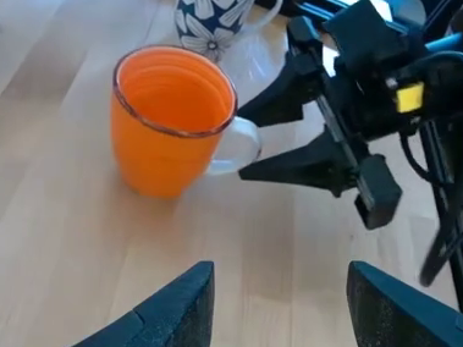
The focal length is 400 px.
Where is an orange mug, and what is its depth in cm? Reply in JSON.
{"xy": [172, 110], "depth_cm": 32.0}
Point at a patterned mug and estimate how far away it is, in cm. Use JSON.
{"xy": [213, 3], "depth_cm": 40.3}
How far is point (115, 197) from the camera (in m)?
0.334
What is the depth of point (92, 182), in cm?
33.4
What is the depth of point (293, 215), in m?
0.391
